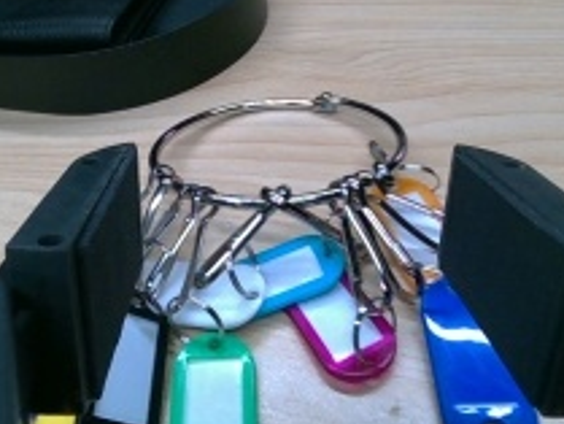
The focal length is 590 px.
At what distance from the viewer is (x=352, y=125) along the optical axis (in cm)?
22.8

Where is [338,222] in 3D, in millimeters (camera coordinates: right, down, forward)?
(17, 3, 182)

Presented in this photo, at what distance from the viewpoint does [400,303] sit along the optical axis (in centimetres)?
17.1

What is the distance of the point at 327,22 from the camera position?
0.285 metres

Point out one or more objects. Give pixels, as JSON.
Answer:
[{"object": "key ring", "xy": [282, 160]}]

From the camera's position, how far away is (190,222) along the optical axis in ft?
0.554

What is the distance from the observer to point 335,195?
0.554 feet

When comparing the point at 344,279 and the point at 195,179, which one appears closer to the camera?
the point at 344,279

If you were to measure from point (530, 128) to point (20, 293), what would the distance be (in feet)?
0.636

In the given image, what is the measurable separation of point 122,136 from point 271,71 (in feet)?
0.237

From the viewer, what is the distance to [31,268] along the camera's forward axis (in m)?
0.071

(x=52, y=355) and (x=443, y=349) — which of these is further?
(x=443, y=349)

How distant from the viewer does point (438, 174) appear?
205 mm

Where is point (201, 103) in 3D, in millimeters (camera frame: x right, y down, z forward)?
(-35, -46, 247)

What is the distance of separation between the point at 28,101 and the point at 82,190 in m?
0.190

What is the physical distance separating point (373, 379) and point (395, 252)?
3.5 centimetres

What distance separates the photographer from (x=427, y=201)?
7.39 inches

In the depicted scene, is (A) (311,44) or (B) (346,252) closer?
(B) (346,252)
